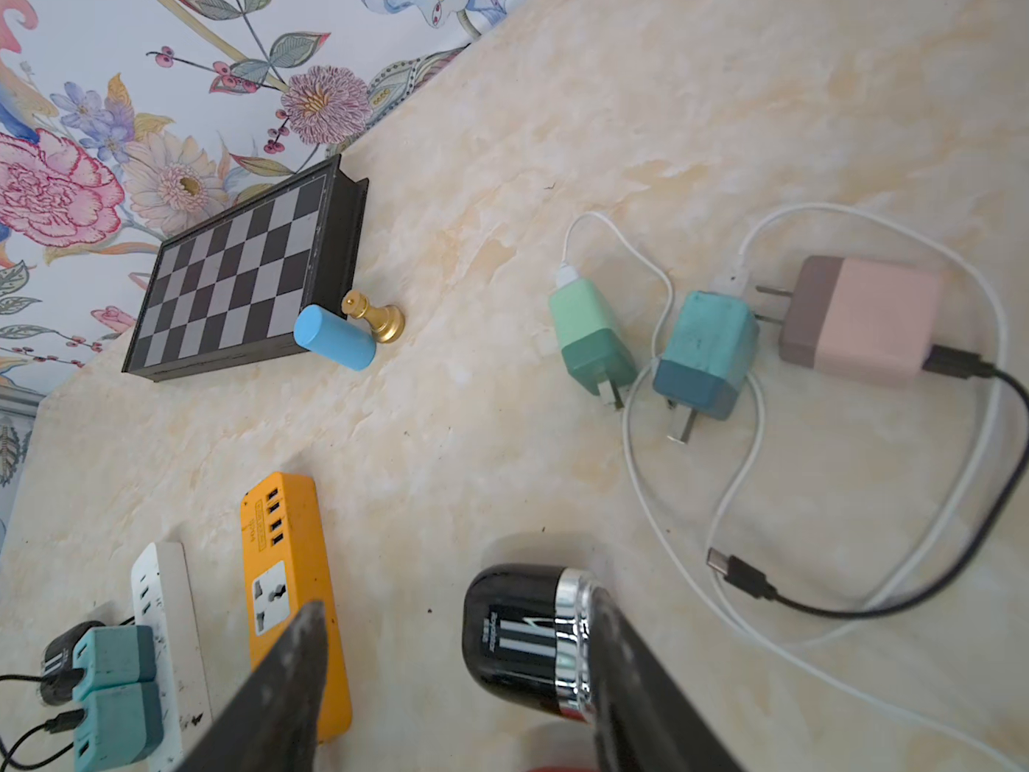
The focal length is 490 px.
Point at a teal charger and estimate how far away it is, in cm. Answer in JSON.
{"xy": [710, 355], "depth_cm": 20.8}
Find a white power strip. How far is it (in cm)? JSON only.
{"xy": [160, 569], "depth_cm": 41.9}
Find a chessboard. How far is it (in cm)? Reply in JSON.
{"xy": [263, 259], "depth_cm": 46.1}
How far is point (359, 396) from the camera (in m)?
0.39
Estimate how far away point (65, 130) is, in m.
0.49
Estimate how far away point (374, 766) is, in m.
0.28
